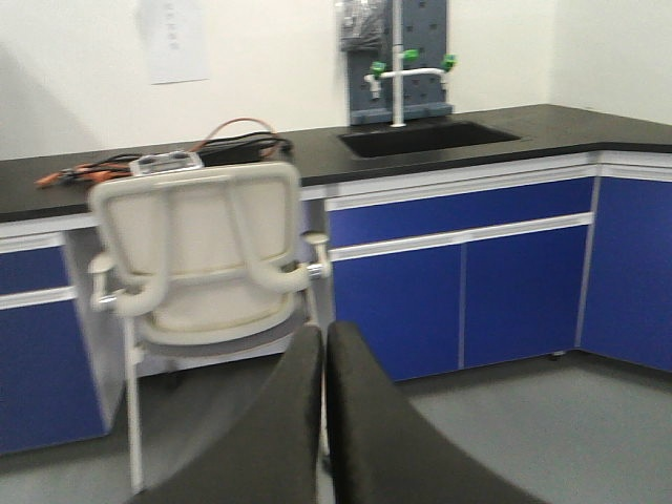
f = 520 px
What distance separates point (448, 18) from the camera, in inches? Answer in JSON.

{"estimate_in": 75.6}

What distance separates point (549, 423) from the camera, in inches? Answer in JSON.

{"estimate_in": 57.7}

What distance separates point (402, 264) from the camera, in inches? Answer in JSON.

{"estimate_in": 56.9}

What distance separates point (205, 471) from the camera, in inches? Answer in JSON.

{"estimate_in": 2.5}

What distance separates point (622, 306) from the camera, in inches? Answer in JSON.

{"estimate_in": 60.8}

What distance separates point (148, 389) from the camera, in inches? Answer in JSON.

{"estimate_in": 69.6}

